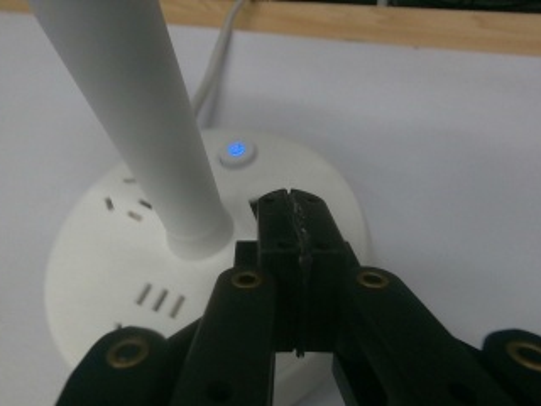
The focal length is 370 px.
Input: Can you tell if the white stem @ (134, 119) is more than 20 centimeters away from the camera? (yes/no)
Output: no
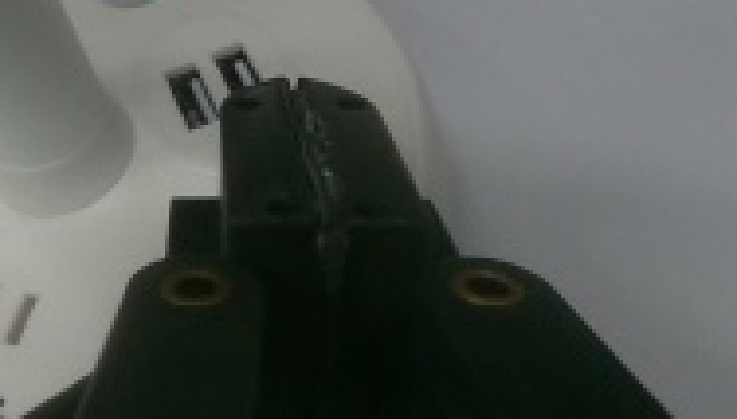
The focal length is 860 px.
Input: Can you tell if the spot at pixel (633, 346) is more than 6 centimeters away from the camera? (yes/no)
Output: yes
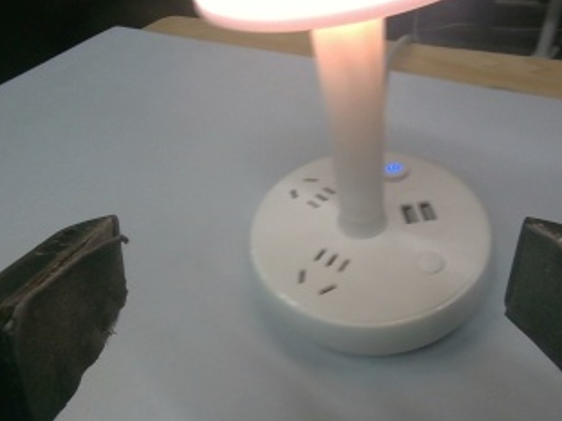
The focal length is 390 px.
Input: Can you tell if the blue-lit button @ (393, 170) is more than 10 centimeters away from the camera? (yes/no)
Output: yes
